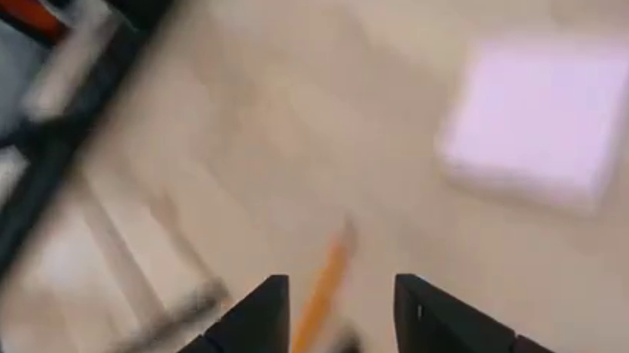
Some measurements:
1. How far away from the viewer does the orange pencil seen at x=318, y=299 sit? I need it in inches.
Its depth is about 10.3 in.
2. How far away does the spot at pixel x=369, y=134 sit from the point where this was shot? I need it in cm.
I'd estimate 28.5 cm.
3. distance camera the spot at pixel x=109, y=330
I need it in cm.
Roughly 35.4 cm.
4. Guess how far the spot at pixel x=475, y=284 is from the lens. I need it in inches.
The spot at pixel x=475, y=284 sits about 8.8 in away.
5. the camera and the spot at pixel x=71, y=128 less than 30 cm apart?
No.
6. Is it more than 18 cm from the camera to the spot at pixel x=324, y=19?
Yes.
